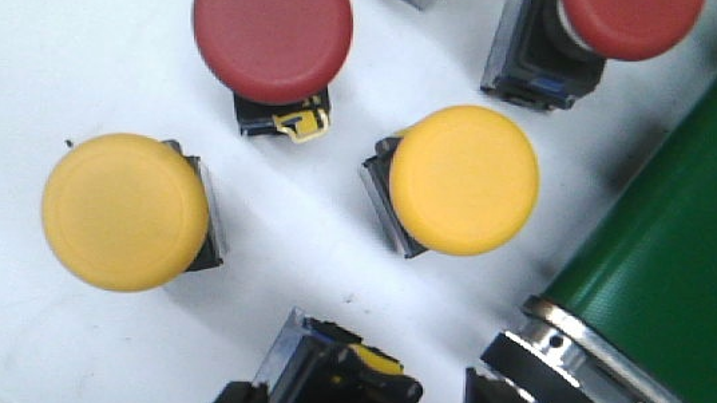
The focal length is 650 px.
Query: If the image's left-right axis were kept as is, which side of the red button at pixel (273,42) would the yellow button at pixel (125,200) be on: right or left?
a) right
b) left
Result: b) left
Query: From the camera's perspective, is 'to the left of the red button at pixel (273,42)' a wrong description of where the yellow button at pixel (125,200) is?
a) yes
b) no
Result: b) no
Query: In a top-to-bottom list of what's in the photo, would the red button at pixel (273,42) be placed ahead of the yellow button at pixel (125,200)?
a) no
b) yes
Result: b) yes
